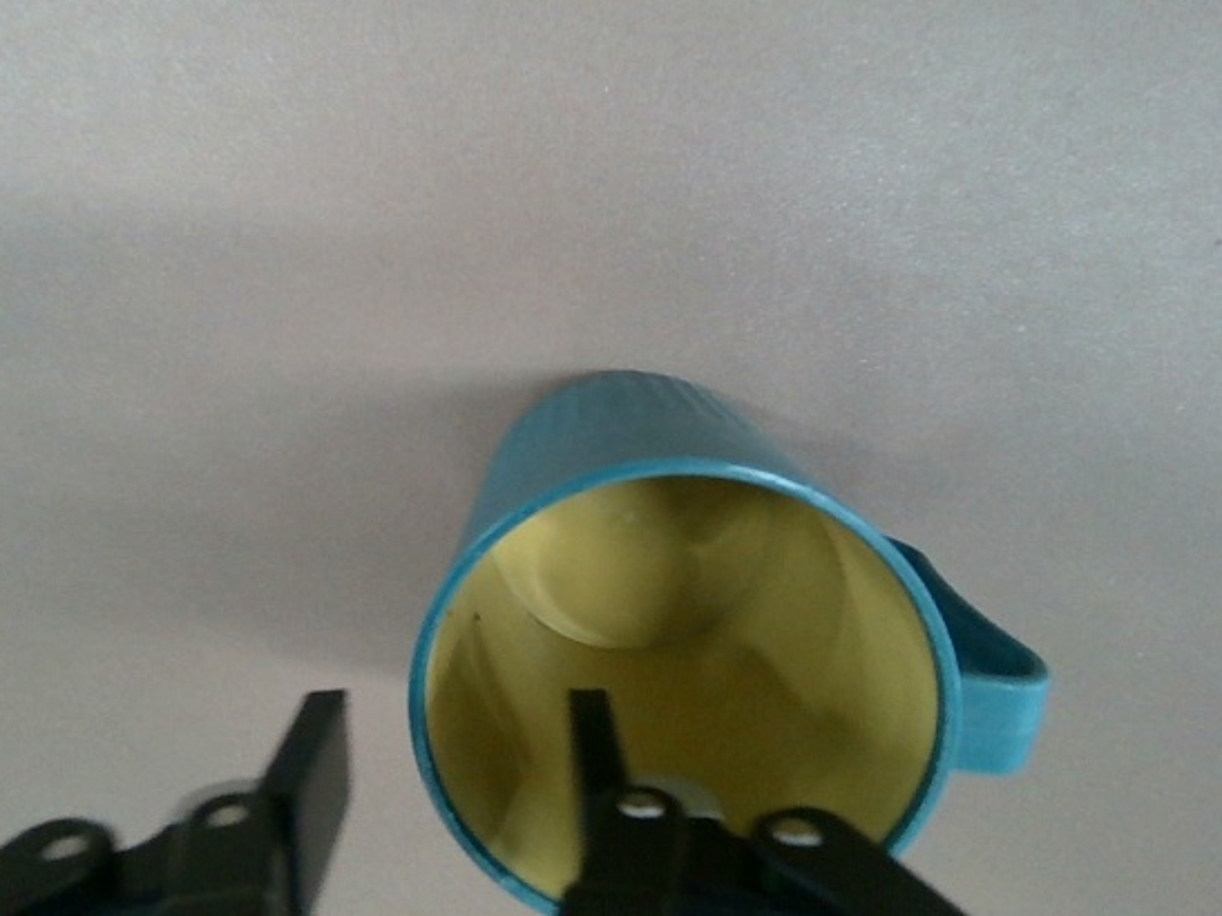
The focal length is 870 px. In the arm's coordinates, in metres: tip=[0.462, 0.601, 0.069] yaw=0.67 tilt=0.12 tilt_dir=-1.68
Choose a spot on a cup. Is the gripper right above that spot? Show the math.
Cup: pixel (787, 660)
Spot straight below the gripper: (455, 733)
Error right in the picture ~ 0.067 m
Error up in the picture ~ 0.003 m
Picture right, in the arm's axes = (cos(yaw), sin(yaw)) = (cos(0.67), sin(0.67)) = (0.784, 0.621)
Picture up, in the arm's axes = (-sin(yaw), cos(yaw)) = (-0.621, 0.784)
Move = error right * picture right + error up * picture up = 0.067 * (0.784, 0.621) + 0.003 * (-0.621, 0.784) = (0.051, 0.044) m
Target = tip + move = (0.462, 0.601) + (0.051, 0.044) = (0.513, 0.645) m
Length of the move = sqrt(0.051**2 + 0.044**2) = 0.067 m
Lined up (within 0.02 m)? 0.067 >= 0.02, so no
